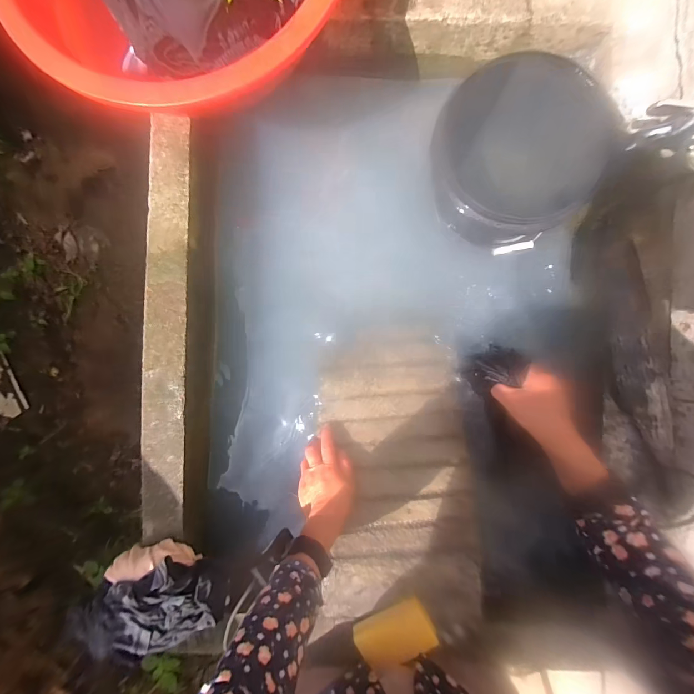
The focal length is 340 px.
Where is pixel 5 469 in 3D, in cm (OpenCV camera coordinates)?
(-112.5, 40.3, 111.2)

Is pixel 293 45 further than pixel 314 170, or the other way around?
pixel 314 170

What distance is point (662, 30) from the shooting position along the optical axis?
543 millimetres

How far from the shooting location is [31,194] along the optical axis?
4.270 ft

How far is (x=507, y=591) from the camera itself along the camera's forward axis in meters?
0.603

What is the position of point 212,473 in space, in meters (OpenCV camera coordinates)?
(-0.252, 0.237, 0.632)

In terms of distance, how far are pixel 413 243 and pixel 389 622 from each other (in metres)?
0.630

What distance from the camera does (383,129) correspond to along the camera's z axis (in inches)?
25.36

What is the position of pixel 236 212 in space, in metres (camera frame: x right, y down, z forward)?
(-0.200, -0.244, 0.612)

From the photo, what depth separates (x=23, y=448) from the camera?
1158mm

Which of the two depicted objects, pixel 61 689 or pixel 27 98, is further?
pixel 27 98

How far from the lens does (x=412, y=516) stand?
0.539 meters

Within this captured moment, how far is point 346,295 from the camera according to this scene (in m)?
0.635

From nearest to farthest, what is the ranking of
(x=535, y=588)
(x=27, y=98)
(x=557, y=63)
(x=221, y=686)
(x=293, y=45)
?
(x=221, y=686)
(x=293, y=45)
(x=557, y=63)
(x=535, y=588)
(x=27, y=98)

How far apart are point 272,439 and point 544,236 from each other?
2.060 feet

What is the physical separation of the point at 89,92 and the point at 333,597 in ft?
2.598

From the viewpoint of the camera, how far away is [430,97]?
0.652 metres

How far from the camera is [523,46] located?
0.581m

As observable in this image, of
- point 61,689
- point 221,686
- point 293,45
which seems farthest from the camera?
point 61,689

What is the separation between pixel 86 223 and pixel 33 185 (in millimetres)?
284

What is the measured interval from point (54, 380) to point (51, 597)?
0.701m

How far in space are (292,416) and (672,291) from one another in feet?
2.074

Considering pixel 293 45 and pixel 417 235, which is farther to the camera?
pixel 417 235
